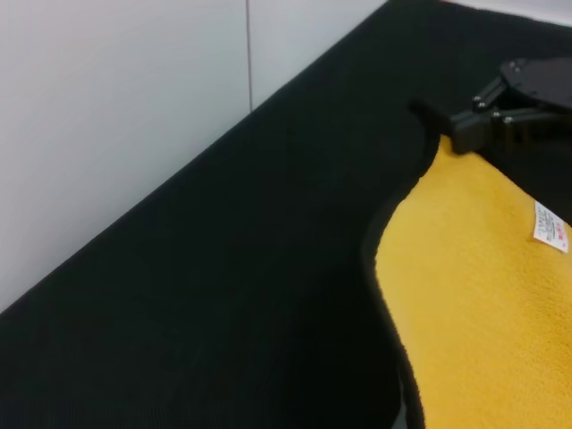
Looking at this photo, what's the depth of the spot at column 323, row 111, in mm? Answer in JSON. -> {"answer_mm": 550}
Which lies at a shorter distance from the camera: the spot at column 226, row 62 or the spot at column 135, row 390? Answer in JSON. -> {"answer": "spot at column 135, row 390"}
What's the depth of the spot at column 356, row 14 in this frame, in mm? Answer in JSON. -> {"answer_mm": 684}
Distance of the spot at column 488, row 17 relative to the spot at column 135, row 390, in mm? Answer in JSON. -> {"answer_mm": 676}
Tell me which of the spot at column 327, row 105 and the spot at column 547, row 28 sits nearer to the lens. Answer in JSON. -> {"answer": "spot at column 327, row 105"}
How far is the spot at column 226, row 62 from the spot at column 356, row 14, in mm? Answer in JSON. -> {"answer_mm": 285}
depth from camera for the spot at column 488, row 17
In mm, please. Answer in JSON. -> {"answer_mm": 743}
